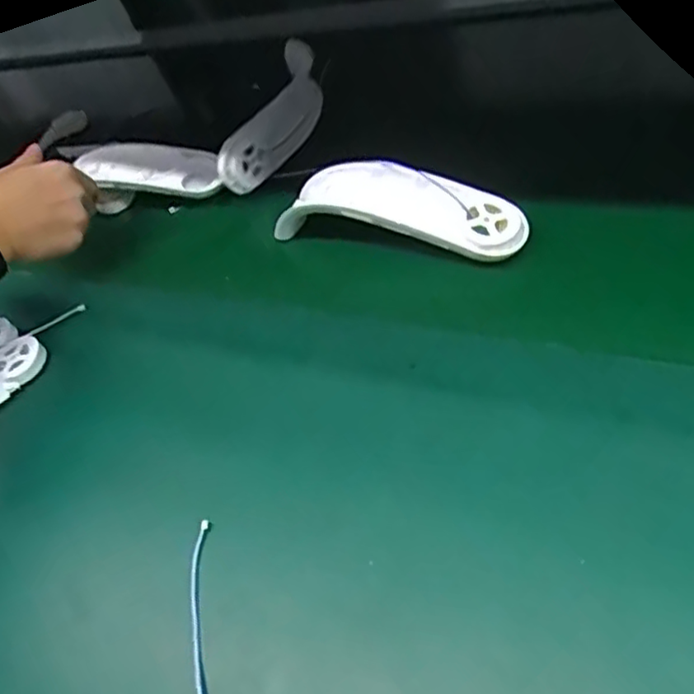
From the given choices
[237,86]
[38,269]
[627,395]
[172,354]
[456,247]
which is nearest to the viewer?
[627,395]

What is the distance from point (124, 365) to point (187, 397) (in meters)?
0.06

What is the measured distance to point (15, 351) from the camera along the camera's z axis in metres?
0.52

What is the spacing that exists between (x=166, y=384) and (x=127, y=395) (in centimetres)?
3.8

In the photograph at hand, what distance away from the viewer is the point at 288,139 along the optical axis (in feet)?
1.95

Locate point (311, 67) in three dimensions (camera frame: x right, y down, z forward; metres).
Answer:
(-0.034, -0.265, 0.621)

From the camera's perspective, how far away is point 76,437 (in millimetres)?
505

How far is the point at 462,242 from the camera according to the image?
0.44m

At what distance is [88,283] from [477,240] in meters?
0.38

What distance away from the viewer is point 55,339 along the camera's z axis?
1.789ft

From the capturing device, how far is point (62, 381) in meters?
0.52

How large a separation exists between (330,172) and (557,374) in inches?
9.63

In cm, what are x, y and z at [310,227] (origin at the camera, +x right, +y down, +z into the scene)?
(-3.0, -9.6, 52.9)

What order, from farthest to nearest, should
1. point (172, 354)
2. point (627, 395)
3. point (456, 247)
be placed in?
point (172, 354)
point (456, 247)
point (627, 395)

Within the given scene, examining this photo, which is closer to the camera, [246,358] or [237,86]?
[246,358]

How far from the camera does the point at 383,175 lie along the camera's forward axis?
1.619 ft

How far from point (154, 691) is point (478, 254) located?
17.14 inches

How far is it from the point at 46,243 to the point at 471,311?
1.136 ft

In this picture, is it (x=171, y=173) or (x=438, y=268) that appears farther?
(x=171, y=173)

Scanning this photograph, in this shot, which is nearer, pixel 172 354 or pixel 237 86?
pixel 172 354

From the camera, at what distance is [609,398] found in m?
0.35

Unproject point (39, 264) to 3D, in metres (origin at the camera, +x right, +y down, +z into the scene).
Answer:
(-0.259, -0.070, 0.552)

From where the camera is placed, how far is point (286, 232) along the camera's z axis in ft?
1.75
